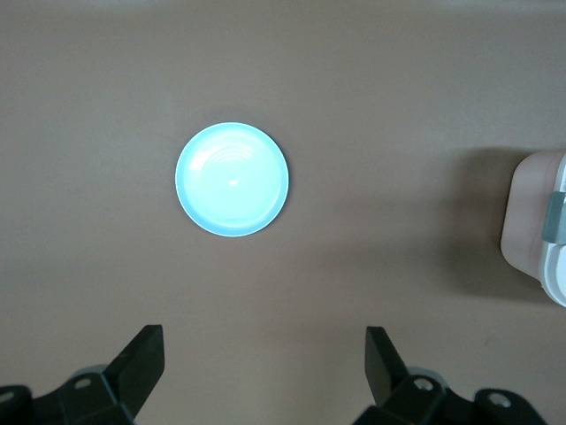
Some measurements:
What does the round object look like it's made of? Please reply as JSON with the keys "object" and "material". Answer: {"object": "round light blue dish", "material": "smooth, glossy material, probably plastic"}
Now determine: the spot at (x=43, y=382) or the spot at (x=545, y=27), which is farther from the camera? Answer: spot at (x=43, y=382)
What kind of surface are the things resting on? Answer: A plain, smooth greyish-beige surface
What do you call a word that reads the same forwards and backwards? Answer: A palindrome
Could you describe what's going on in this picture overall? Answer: Two dark gripper fingers reach in from the bottom of the view over a plain surface. A round, light blue dish lies ahead of them, and a pale container with a grey-blue clip is partly visible at the right edge, casting a soft shadow.
